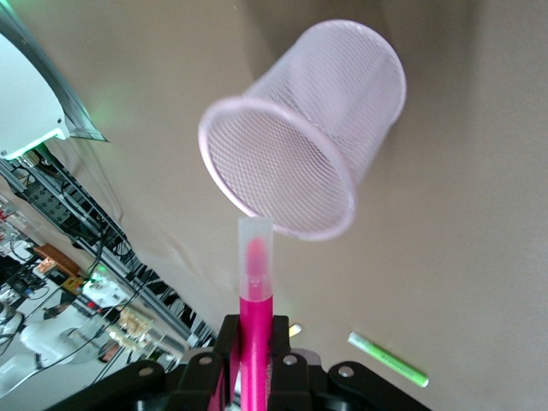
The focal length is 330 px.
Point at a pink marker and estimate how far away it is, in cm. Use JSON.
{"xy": [255, 229], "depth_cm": 14.6}
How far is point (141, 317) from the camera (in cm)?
188.3
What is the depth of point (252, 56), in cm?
23.9
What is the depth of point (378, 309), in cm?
41.8
